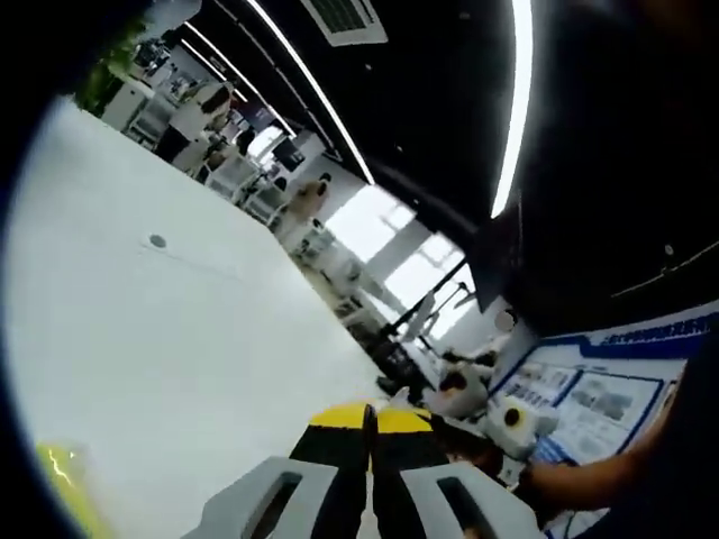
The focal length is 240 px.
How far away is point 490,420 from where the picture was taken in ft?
0.813

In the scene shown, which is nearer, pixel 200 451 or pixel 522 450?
pixel 200 451

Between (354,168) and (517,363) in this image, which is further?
(354,168)

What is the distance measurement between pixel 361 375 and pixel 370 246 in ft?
14.233

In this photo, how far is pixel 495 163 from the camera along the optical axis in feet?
7.596

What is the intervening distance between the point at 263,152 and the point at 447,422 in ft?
20.940

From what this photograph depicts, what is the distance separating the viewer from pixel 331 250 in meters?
4.603

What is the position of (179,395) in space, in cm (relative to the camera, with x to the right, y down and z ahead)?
(-20.2, 11.0, 17.0)

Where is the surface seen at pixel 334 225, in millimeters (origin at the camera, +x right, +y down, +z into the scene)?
(-820, -1457, 5059)

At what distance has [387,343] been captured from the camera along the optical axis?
0.935m

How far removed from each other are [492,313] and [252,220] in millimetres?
4254

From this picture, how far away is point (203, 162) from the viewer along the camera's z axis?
184.2 cm

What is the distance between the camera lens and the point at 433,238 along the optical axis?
4623mm

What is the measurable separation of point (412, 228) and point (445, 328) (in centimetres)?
211.9

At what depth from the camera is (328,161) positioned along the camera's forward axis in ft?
18.102

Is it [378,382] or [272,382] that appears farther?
[378,382]

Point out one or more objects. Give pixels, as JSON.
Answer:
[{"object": "blue-and-white poster board", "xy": [585, 404]}]

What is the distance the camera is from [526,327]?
13.151 feet
